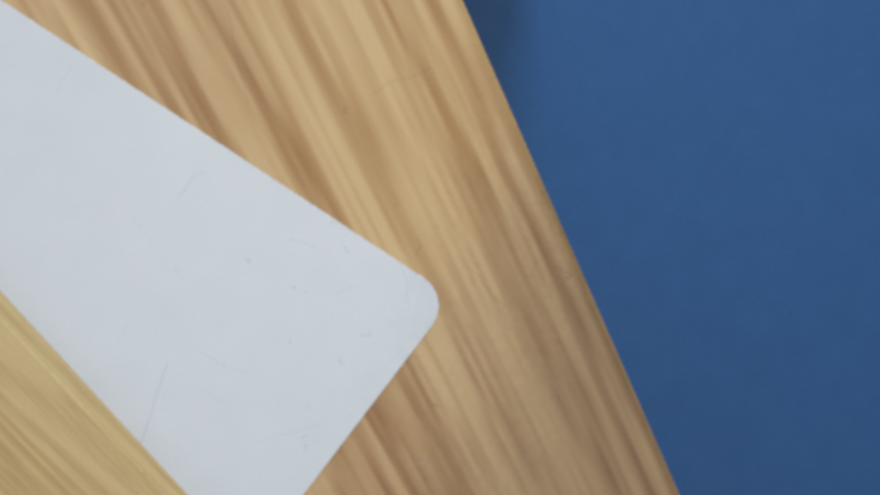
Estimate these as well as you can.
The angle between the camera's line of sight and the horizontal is 72 degrees.
